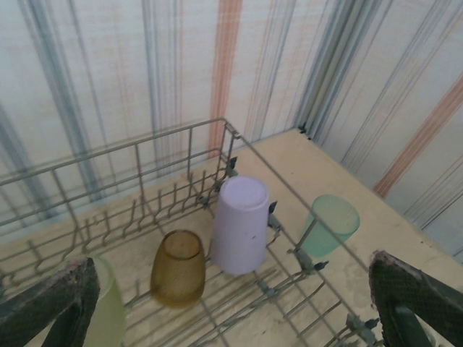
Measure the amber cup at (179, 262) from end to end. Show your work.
True size ≈ 9.5 cm
Endpoints: (174, 307), (184, 229)
Apparent size = √((184 - 174)² + (307 - 229)²) = 79 px
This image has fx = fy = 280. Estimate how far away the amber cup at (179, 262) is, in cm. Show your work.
Depth = focal length · true size / apparent size = 280 · 9.5 / 79 = 33.7 cm
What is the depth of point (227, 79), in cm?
53.7
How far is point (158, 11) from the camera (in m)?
0.39
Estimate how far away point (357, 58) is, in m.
0.62
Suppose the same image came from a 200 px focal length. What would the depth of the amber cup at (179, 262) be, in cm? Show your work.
Depth = focal length · true size / apparent size = 200 · 9.5 / 79 = 24.1 cm
